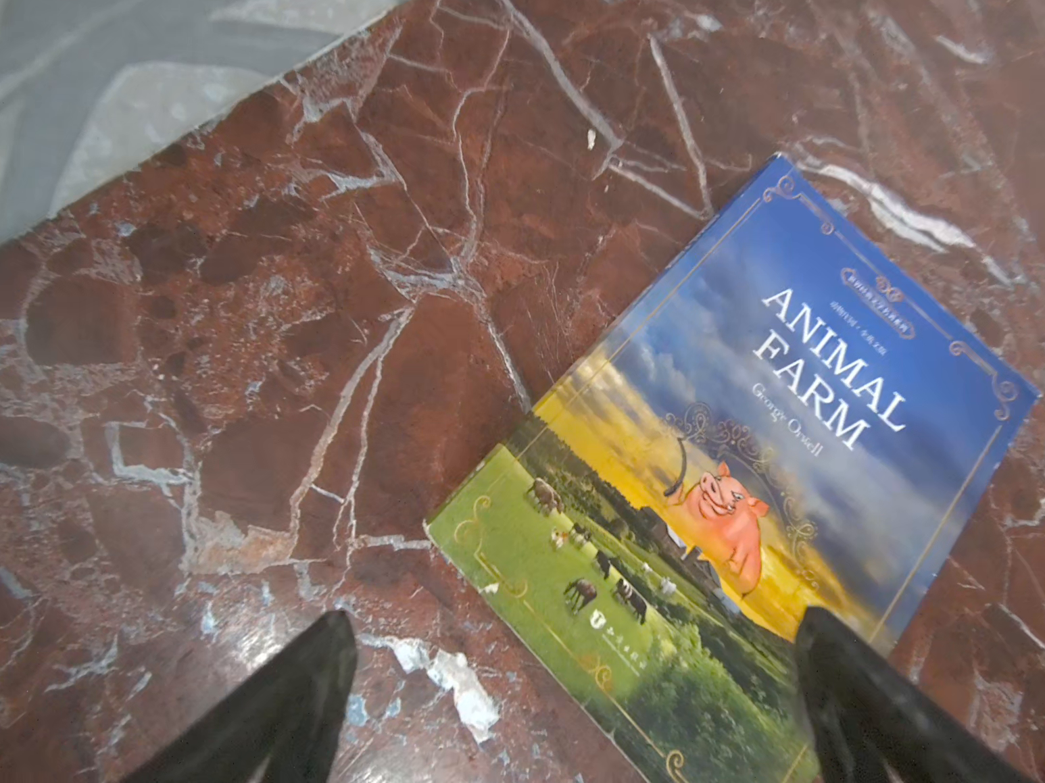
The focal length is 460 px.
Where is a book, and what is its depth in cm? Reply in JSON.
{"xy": [749, 469], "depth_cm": 17.8}
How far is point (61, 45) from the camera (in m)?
0.177
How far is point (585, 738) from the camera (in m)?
0.166
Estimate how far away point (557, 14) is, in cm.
22.1
